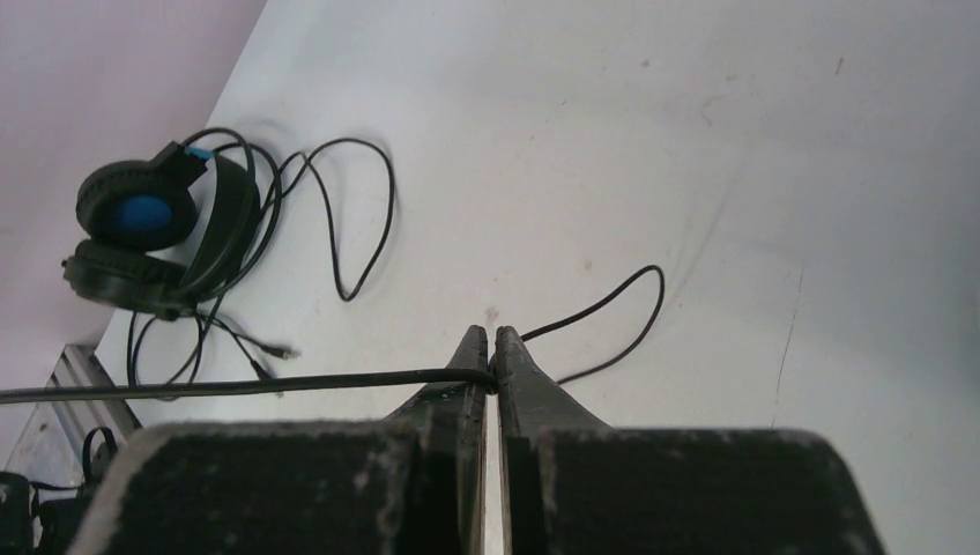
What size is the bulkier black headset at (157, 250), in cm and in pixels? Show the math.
Real size ~ 17.5 cm
Opposite edges: (142, 311), (184, 146)
Size in the image = sqrt((184 - 142)**2 + (311 - 146)**2) = 170 px
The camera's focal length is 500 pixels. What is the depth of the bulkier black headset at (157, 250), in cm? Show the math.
Distance from the camera = focal length * real size / size in the image = 500 * 17.5 / 170 = 51.5 cm
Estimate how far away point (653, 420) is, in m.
0.257
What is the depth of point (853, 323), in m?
0.224
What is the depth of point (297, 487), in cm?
3.2
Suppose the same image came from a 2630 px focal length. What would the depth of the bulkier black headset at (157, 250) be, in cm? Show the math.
Distance from the camera = focal length * real size / size in the image = 2630 * 17.5 / 170 = 270.7 cm
